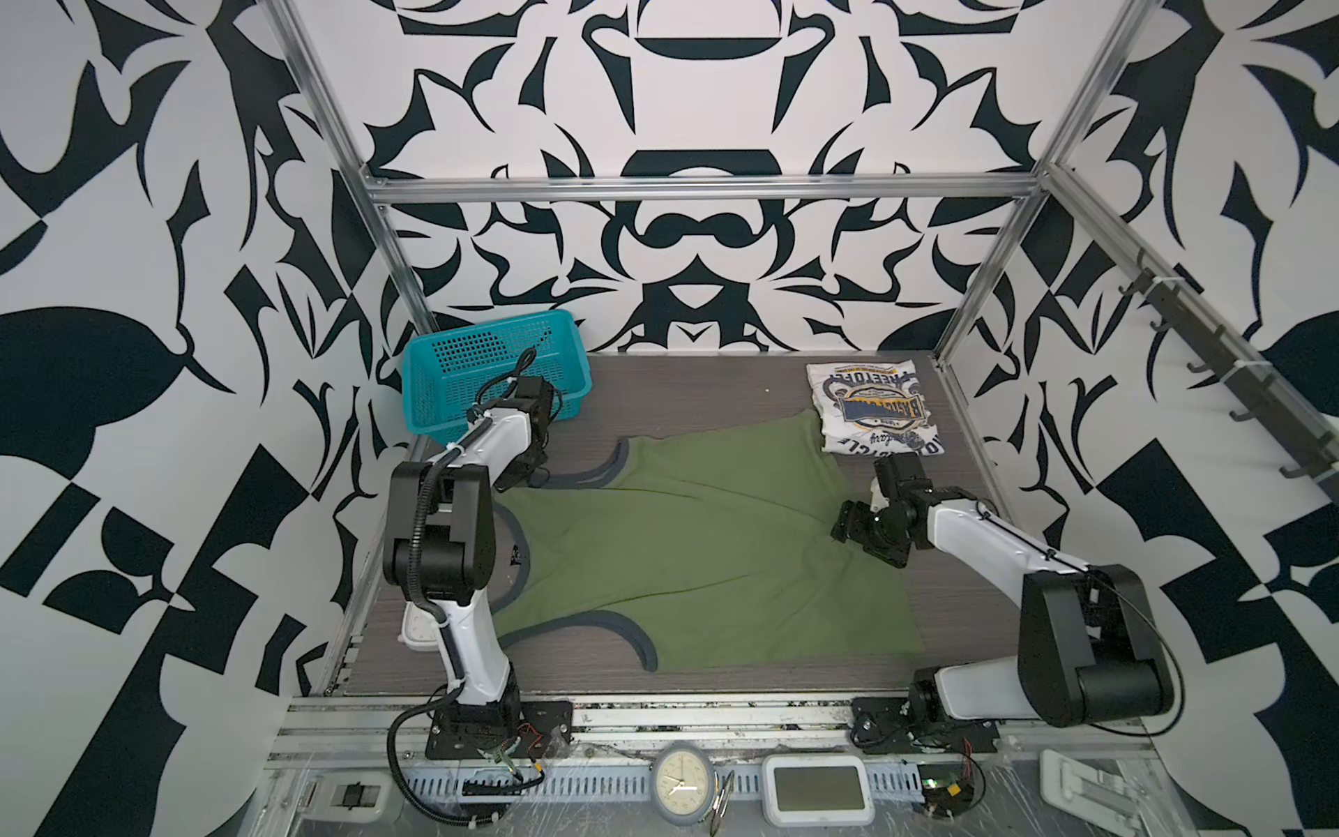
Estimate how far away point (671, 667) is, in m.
0.81
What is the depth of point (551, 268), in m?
1.10
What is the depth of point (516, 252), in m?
1.07
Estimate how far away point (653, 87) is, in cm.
84.0
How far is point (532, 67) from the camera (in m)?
0.82
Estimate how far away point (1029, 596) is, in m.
0.47
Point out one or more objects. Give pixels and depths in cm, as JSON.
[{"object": "horizontal aluminium frame bar", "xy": [784, 187], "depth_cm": 95.3}, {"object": "small green circuit board", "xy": [951, 785], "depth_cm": 71.5}, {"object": "white plastic stand", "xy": [1077, 787], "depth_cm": 68.9}, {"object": "white digital display", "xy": [818, 791], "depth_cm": 67.0}, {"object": "round analog clock", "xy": [681, 775], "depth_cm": 68.0}]
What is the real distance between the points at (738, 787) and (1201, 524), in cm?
67.6
